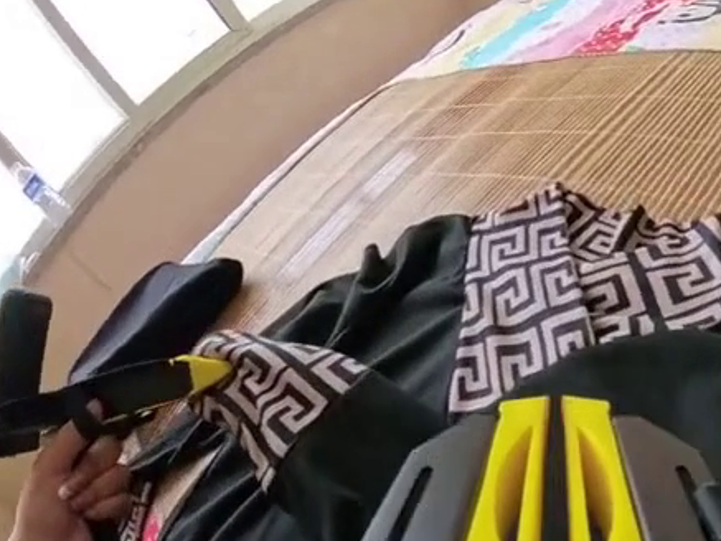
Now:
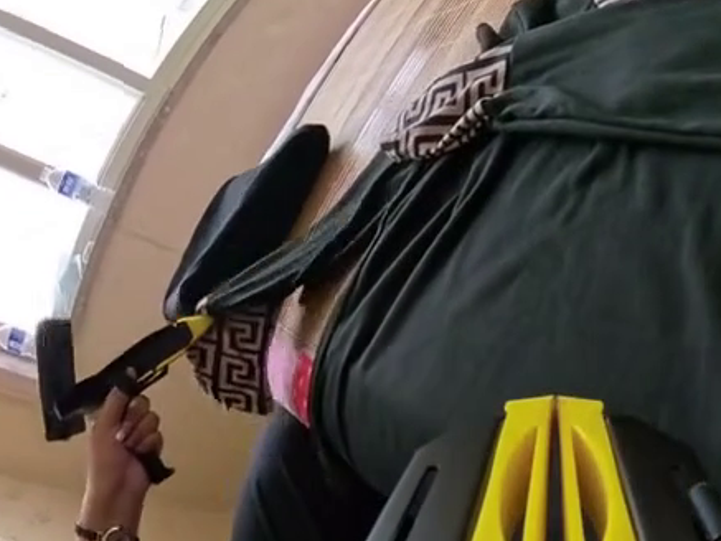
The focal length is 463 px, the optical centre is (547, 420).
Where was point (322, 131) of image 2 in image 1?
[235, 265]
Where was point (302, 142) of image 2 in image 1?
[211, 276]
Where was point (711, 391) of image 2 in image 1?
out of view
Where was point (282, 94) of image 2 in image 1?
[251, 166]
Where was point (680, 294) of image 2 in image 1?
out of view
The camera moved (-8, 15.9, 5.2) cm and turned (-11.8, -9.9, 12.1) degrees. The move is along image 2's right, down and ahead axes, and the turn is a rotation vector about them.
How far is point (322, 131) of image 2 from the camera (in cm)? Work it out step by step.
Match in image 1: (235, 265)
Lens distortion: too large to triangulate
Depth by eye ≈ 55.0 cm
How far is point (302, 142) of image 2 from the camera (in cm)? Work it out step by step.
Match in image 1: (211, 276)
Lens distortion: too large to triangulate
Depth by eye ≈ 53.8 cm
